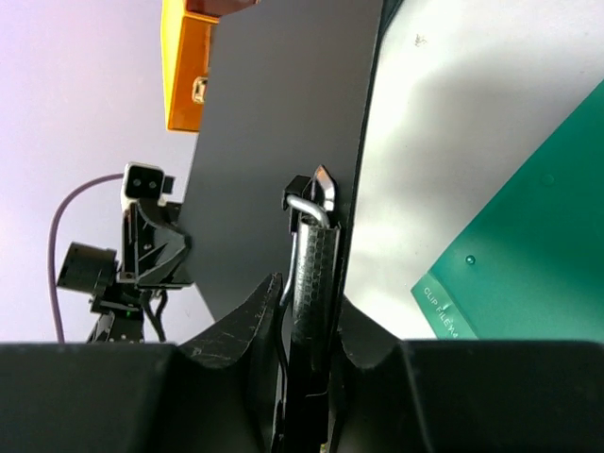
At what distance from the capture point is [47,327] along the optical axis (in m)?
0.72

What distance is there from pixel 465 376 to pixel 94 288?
1.567 feet

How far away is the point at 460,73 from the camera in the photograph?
0.35 meters

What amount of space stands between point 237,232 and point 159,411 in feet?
0.66

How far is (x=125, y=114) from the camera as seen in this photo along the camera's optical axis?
747mm

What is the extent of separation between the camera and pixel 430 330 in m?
0.37

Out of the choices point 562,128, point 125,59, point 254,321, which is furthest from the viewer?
point 125,59

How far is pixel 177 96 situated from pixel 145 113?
34.4cm

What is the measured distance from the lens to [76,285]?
0.43 metres

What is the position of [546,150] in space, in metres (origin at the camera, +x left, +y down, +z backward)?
(-0.180, -0.054, -0.267)

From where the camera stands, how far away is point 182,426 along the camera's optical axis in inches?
1.62

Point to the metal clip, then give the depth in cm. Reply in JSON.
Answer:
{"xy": [316, 250], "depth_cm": 9.2}

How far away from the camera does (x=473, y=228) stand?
31.6cm

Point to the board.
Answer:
[274, 123]

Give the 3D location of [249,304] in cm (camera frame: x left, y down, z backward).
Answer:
(1.4, 2.2, -10.4)

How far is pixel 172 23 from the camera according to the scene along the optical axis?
0.46 meters

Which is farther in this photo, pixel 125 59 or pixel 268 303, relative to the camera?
pixel 125 59

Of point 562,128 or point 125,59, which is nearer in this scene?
point 562,128

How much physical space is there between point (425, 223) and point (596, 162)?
0.16m
